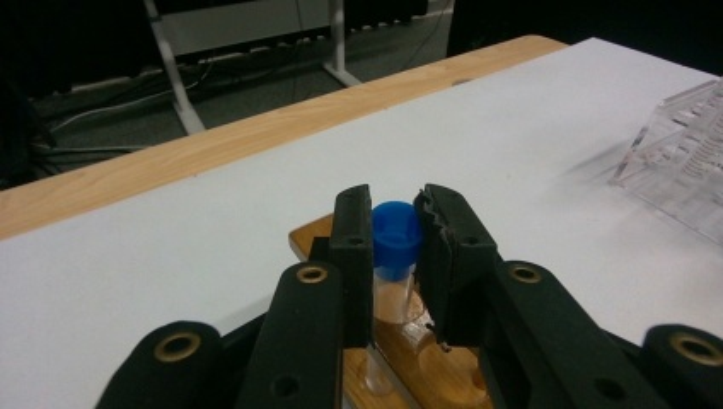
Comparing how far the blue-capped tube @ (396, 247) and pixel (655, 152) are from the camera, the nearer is the blue-capped tube @ (396, 247).
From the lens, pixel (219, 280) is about 232 mm away.
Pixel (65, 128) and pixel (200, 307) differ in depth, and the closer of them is pixel (200, 307).
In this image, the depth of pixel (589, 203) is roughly 288 mm.
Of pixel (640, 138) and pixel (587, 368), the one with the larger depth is pixel (640, 138).
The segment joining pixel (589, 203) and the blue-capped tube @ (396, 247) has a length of 261 mm.
